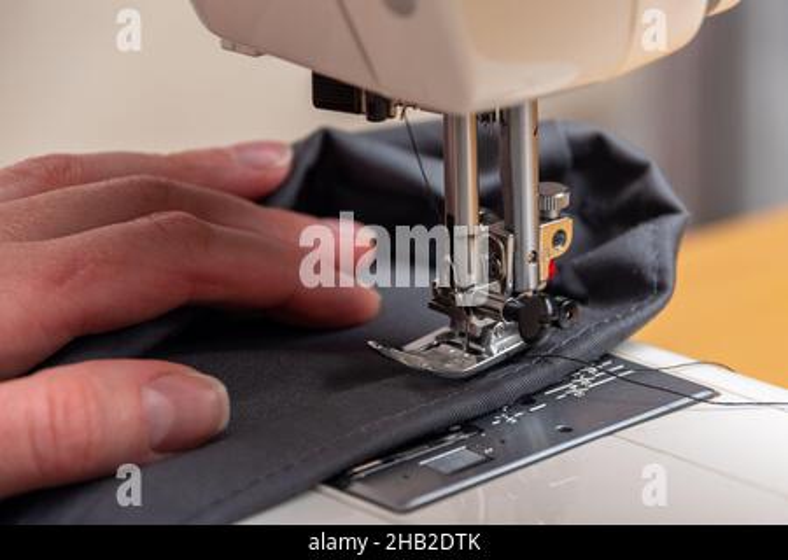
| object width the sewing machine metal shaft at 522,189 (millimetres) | 7 |
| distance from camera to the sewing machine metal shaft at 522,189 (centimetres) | 48.8 |
